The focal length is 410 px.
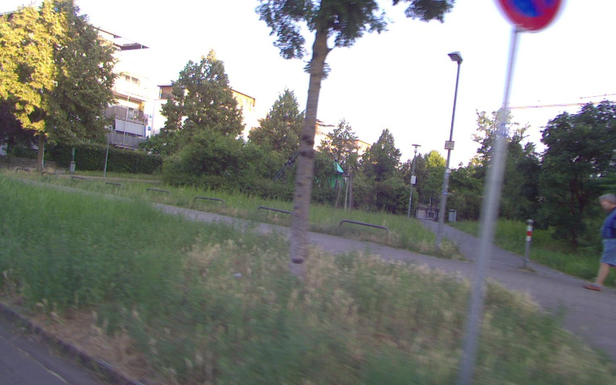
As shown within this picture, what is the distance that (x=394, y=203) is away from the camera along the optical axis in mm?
25274

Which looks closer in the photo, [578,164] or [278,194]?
[578,164]

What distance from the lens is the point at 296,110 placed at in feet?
153

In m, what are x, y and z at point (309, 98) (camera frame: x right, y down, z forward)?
(0.03, -1.07, 4.92)

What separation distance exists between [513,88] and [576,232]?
12596mm

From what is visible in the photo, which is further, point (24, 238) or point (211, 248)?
point (211, 248)

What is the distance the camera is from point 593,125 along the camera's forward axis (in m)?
11.6

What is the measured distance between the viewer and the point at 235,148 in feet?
79.9

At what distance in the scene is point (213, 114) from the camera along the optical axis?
3407cm

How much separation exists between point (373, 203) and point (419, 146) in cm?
442

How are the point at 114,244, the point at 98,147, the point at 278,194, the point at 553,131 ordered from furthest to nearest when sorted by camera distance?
the point at 98,147
the point at 278,194
the point at 553,131
the point at 114,244

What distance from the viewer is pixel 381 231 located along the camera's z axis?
12.4 meters

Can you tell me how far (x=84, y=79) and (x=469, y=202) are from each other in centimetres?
2631

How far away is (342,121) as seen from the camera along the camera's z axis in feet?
188

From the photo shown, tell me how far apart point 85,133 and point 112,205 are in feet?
68.5

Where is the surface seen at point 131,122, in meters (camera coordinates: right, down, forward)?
(-20.31, -7.86, 49.37)

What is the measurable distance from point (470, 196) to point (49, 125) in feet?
91.7

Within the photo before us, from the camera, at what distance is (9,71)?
946 inches

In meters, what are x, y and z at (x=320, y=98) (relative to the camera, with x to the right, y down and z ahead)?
(0.16, -1.09, 4.94)

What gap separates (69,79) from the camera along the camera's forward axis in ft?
79.4

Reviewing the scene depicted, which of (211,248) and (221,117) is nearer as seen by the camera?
(211,248)

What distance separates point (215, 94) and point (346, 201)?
17195 millimetres

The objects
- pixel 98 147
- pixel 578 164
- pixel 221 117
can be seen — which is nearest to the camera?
pixel 578 164
